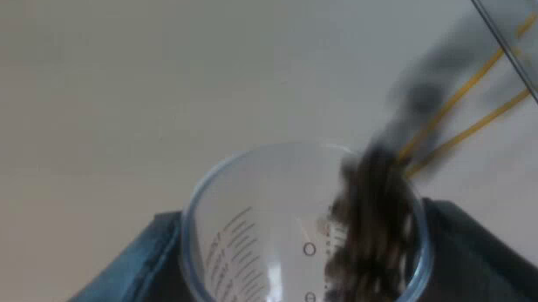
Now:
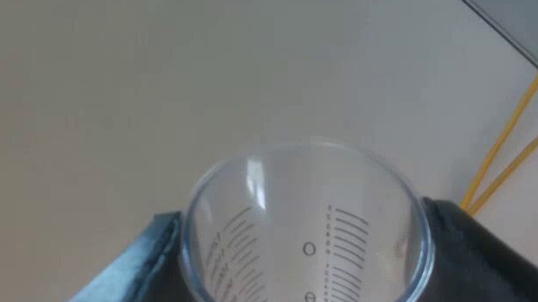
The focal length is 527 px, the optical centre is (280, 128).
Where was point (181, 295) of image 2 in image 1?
on the gripper
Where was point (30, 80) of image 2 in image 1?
out of view
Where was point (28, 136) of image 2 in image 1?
out of view
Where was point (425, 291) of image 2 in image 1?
on the gripper
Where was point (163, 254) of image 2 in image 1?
on the gripper
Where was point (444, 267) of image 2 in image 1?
on the gripper
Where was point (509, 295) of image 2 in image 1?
on the gripper
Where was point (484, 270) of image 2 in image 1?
on the gripper
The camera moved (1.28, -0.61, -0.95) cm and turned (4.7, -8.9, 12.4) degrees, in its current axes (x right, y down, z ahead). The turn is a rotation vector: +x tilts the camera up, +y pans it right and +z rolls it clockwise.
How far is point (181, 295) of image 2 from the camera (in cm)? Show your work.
In image 1: it moves with the camera, so can't triangulate
Depth ~ 10.8 cm
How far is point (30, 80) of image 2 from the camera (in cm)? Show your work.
In image 1: out of view, so can't triangulate
Depth ~ 55.3 cm
